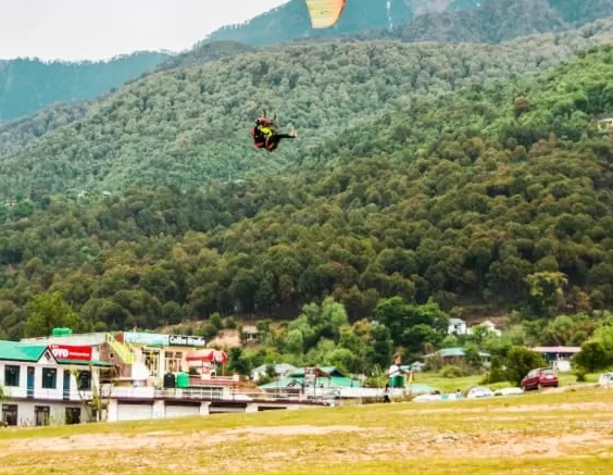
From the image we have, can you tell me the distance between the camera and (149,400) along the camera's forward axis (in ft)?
236

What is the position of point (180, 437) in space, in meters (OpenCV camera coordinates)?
(-3.79, 6.02, 44.64)

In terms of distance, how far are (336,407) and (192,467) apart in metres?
25.0

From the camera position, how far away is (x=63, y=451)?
42.2 meters

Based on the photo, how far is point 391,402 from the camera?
2611 inches

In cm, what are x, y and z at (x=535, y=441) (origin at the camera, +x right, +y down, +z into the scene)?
(574, 511, 3709)

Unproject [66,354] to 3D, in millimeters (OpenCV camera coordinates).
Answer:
(-12878, 6274, 79093)

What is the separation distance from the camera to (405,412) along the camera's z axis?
5116 cm

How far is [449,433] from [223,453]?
250 inches

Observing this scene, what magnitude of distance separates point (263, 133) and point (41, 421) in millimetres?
42058

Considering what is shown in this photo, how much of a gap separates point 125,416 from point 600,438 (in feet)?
128

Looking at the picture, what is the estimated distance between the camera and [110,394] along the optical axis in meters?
76.8

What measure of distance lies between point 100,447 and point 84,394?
36271mm

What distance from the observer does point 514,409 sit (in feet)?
160

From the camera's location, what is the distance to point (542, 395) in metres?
57.3

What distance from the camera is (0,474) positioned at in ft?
120

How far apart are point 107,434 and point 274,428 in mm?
5933

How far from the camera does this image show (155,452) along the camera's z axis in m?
40.2
